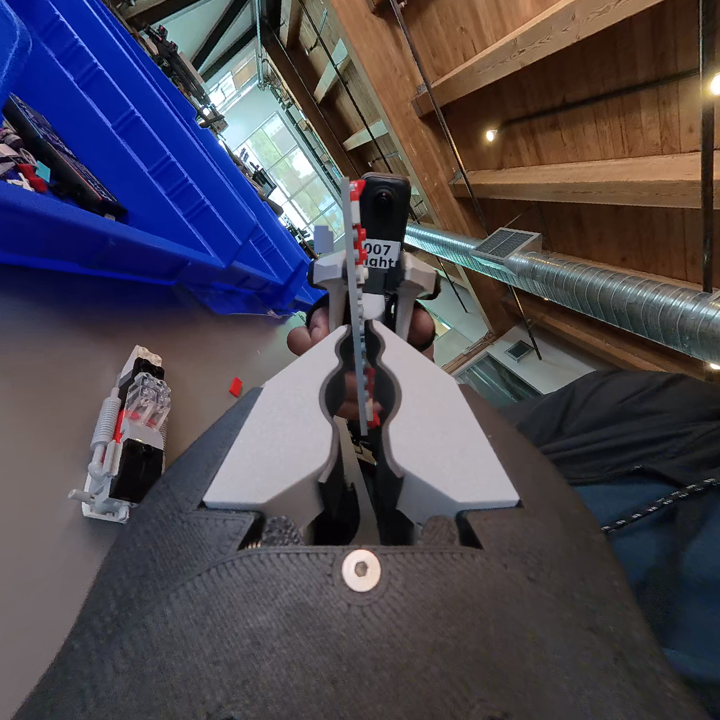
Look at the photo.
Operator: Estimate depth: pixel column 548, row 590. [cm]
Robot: Looks like 4.9 centimetres.
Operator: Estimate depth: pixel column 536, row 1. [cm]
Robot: Looks like 245.9 centimetres.
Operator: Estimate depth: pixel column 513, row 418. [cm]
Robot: Looks like 42.8 centimetres.
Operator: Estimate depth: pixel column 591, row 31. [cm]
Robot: Looks like 199.8 centimetres.
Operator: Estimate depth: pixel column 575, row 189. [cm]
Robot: Looks like 291.7 centimetres.
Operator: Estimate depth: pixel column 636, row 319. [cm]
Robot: Looks like 237.8 centimetres.
